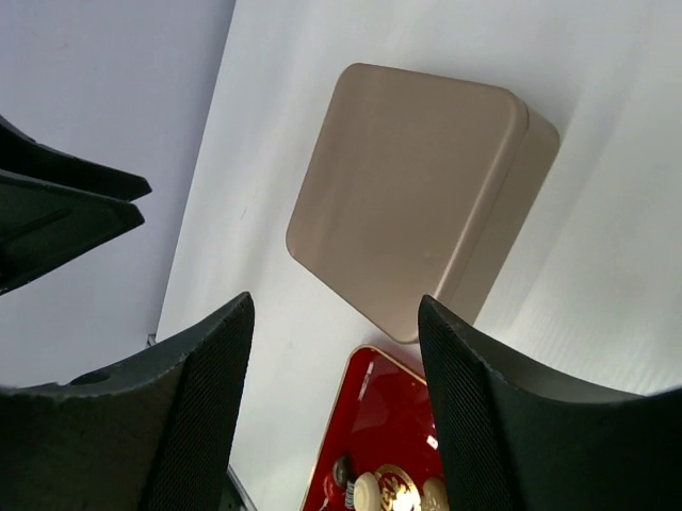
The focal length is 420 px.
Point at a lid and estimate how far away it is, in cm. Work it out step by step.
Pixel: (416, 148)
Opposite edges: (345, 300), (444, 78)
Span in the image = √((444 − 345)² + (300 − 78)²) = 243 px
True span ≈ 18.0 cm
Distance from the camera = focal length × true span / span in the image = 420 × 18.0 / 243 = 31.1 cm
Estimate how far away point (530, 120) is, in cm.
25.5
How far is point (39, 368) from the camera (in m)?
0.724
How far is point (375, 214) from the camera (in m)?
0.322
